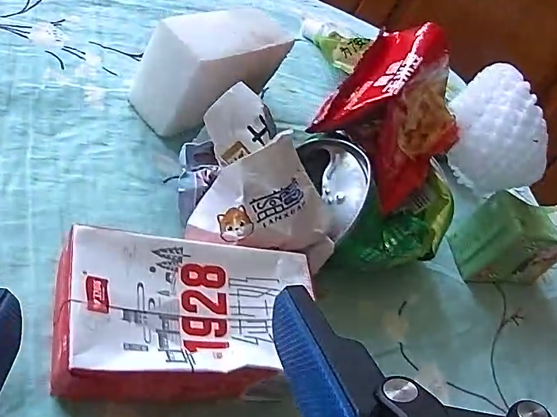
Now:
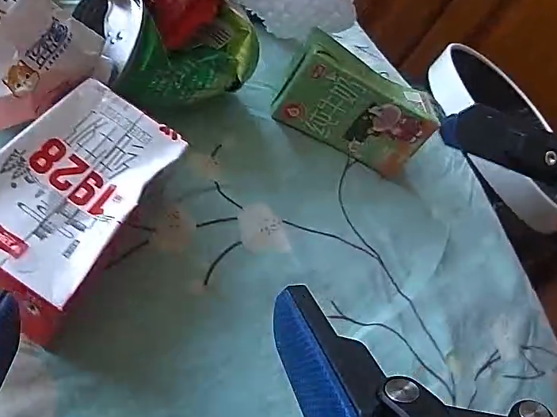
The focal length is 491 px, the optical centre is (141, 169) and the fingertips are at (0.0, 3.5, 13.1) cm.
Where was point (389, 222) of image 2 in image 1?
[527, 381]
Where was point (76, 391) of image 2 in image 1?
out of view
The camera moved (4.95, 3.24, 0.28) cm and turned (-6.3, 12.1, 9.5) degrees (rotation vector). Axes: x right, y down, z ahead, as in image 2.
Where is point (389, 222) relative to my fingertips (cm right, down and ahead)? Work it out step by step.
In image 1: (527, 381)
Lens distortion: too large to triangulate
Depth by eye ≈ 23.4 cm
Right of the camera ≈ 13.1 cm
Down from the camera ≈ 2.8 cm
From the fingertips = (right, down, depth) - fingertips = (13.1, 2.8, 23.4) - (0.0, 3.5, 13.1) = (13.1, -0.7, 10.3) cm
Would closing now pinch that exact spot? no
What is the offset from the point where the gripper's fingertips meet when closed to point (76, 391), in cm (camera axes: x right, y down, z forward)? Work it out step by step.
In image 1: out of view, so can't triangulate
Depth by eye ≈ 13.7 cm
Right of the camera ≈ -2.0 cm
Down from the camera ≈ 6.7 cm
From the fingertips = (right, down, depth) - fingertips = (-2.0, 6.7, 13.7) - (0.0, 3.5, 13.1) = (-2.0, 3.2, 0.6) cm
Would closing now pinch that exact spot? no
